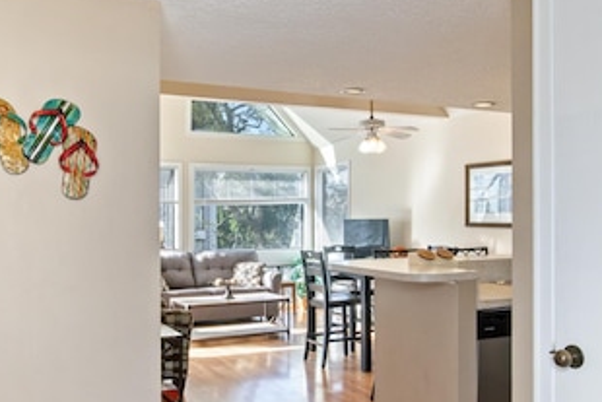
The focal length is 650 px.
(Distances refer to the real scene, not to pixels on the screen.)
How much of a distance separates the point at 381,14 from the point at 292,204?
7858 mm

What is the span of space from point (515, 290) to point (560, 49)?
75 centimetres

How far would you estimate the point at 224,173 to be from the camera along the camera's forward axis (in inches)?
387

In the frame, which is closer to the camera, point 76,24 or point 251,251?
point 76,24

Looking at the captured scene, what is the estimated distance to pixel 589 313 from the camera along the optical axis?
1.90 m

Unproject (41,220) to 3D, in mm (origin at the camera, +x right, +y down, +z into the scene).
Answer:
(-908, 69, 2230)

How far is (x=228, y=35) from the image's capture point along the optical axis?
2.93m

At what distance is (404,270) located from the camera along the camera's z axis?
140 inches

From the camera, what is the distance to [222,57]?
330 cm

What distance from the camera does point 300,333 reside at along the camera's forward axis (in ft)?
26.0

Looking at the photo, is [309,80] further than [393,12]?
Yes

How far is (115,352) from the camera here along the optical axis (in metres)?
2.33

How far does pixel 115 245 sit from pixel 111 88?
569 mm

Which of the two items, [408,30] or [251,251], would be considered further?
[251,251]

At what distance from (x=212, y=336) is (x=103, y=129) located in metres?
5.33

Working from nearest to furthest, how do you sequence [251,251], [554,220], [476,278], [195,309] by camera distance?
[554,220] → [476,278] → [195,309] → [251,251]

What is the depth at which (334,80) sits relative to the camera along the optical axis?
392 cm

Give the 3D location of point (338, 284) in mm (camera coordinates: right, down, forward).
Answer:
(411, 947, 7331)

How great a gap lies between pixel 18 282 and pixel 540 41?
186 centimetres

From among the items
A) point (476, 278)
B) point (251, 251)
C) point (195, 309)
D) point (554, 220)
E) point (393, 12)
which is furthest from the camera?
point (251, 251)

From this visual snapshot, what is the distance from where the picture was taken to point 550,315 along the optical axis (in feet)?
6.59

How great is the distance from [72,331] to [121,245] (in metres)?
0.35

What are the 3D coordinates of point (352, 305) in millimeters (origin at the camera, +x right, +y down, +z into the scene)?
(495, 1041, 6431)
